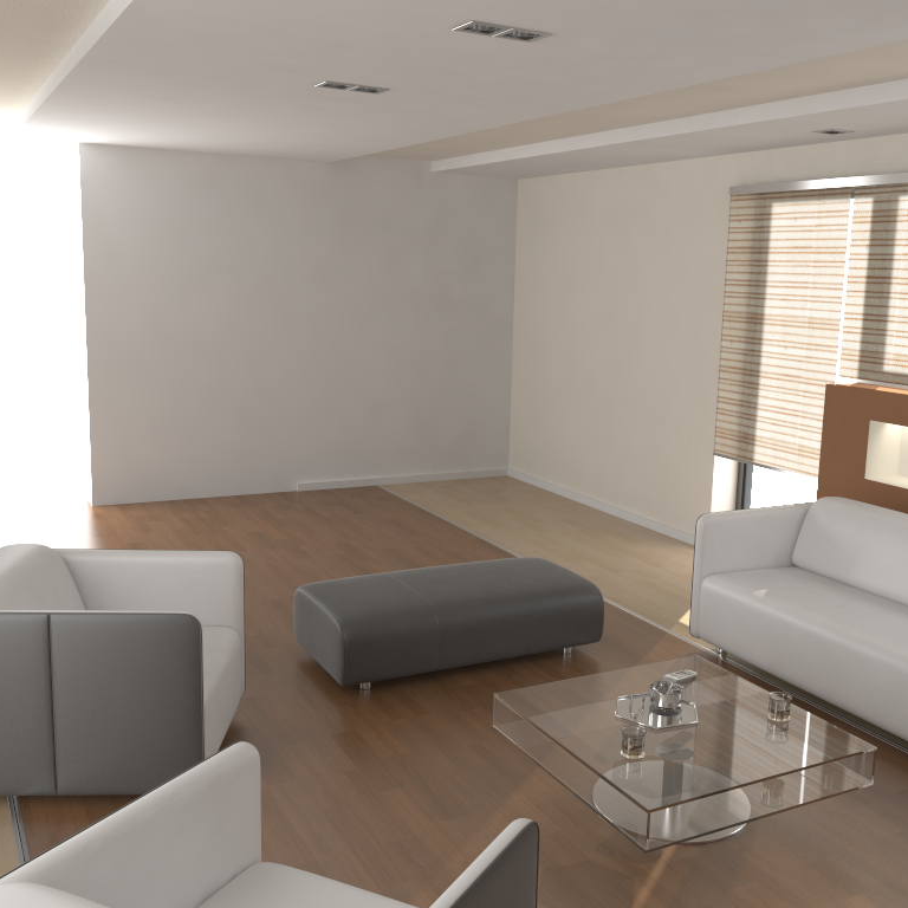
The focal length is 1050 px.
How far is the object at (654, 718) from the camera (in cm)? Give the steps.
Edges: (616, 704), (697, 721)
Actual size ≈ 28.2 cm
Size in pixels = √((697 - 616)² + (721 - 704)²) = 83 px
Depth = focal length × actual size / size in pixels = 1050 × 28.2 / 83 = 356.7 cm
